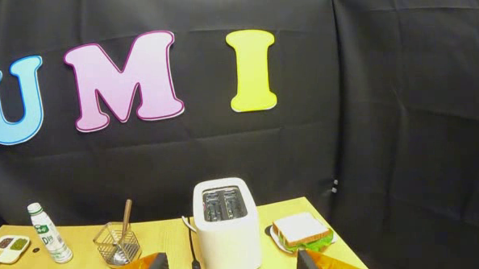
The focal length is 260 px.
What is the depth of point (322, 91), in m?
0.981
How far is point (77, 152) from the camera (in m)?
0.784
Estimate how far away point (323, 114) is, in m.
1.004
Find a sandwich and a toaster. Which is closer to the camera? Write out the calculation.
Sandwich: pixel (302, 232), depth ≈ 54.3 cm
Toaster: pixel (227, 225), depth ≈ 45.4 cm
Compare the depths: 45.4 < 54.3
Closer to the camera: toaster
